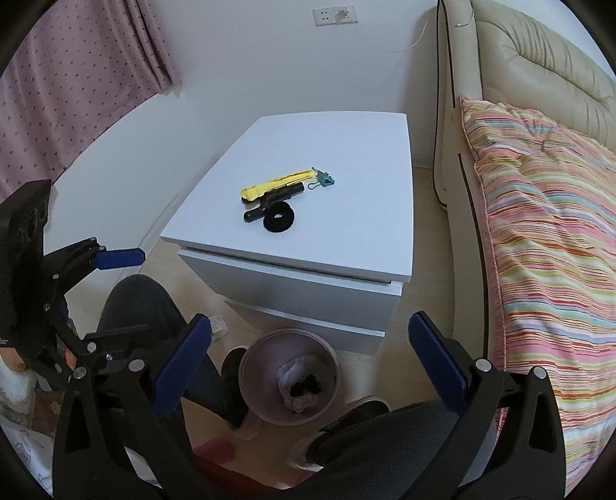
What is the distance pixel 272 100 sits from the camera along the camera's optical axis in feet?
3.237

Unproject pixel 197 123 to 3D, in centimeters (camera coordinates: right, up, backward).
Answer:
(-67.4, 77.1, -118.2)

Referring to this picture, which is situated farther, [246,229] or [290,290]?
[290,290]

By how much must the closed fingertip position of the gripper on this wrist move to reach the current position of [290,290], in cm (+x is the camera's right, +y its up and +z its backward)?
(-2.5, -1.9, -19.4)

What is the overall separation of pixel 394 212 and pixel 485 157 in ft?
1.276

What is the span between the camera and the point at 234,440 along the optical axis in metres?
0.490

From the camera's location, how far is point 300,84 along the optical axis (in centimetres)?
88.2

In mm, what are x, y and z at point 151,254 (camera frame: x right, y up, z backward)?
(-824, -25, -1051)

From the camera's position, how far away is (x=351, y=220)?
0.859 ft

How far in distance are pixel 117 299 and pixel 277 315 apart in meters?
0.293

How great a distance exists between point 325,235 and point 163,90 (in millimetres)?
1324

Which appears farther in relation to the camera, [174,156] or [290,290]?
[174,156]

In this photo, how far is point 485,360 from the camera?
6.3cm

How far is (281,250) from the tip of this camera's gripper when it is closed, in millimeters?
134

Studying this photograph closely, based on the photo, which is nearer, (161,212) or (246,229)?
(246,229)

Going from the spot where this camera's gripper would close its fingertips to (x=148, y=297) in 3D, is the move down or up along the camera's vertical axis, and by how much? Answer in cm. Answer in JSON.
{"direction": "down", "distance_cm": 3.5}

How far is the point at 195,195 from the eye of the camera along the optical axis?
14.15 inches

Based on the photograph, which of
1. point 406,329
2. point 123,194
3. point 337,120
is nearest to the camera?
point 337,120

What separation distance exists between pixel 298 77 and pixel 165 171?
84.3cm

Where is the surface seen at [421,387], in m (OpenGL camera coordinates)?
(0.304, -0.371, -0.508)

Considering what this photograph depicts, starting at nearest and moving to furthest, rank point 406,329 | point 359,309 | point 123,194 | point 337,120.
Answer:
point 359,309, point 337,120, point 406,329, point 123,194

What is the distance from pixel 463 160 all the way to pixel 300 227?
0.533m

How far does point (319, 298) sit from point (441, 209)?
795 mm

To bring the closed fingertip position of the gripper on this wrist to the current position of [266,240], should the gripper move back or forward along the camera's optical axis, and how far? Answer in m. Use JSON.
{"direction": "forward", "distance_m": 0.137}

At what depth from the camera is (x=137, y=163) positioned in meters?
0.901

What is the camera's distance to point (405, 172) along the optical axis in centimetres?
29.8

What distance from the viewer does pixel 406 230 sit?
0.239 m
